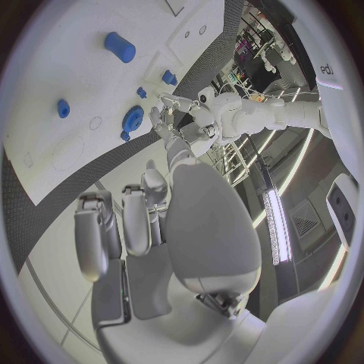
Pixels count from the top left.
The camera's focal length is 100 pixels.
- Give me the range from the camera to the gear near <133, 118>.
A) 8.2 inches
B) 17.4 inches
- A
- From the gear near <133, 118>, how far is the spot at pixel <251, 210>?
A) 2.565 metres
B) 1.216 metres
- A
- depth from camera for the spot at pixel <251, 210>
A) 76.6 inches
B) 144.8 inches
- A
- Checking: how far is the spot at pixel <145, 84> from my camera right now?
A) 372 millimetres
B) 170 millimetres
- B
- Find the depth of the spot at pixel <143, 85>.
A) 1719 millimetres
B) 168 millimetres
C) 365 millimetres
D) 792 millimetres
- B
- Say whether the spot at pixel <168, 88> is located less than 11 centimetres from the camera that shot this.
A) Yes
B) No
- B
